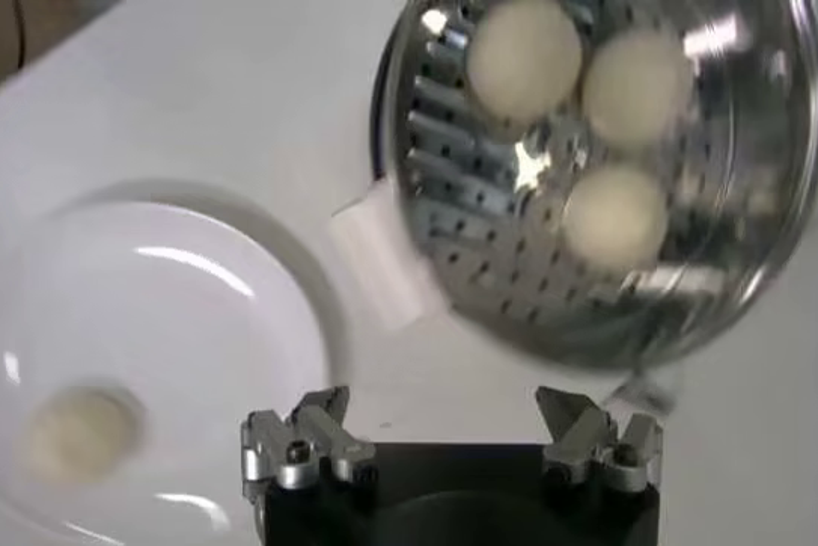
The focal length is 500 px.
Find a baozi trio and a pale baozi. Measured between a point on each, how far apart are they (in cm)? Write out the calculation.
Baozi trio: at (637, 88), depth ≈ 32.5 cm
Pale baozi: at (83, 430), depth ≈ 43.4 cm
Difference in the image plane ≈ 50.7 cm
Depth difference = 43.4 − 32.5 = 10.9 cm
Straight-line distance = √(difference in the image plane² + depth difference²) = √(50.7² + 10.9²) = 51.9 cm
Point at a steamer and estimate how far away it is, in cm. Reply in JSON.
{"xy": [778, 211], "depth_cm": 33.7}
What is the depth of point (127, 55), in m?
0.423
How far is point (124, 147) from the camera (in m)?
0.432
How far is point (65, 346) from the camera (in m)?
0.439
